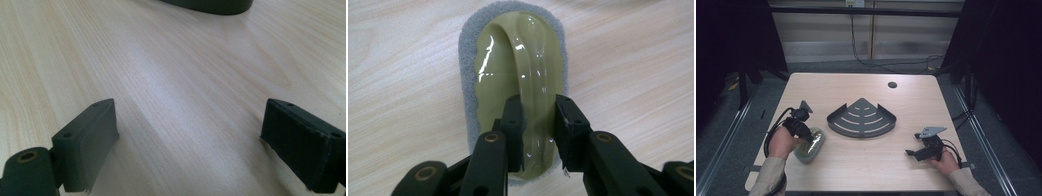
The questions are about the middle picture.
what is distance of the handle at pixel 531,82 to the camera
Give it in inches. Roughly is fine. 4 in
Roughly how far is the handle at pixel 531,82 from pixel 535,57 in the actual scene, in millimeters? 13 mm
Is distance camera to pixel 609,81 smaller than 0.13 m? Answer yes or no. no
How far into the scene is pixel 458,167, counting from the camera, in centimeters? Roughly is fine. 7 cm
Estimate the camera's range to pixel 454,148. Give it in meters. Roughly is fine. 0.17 m
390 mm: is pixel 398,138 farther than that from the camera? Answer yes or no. no
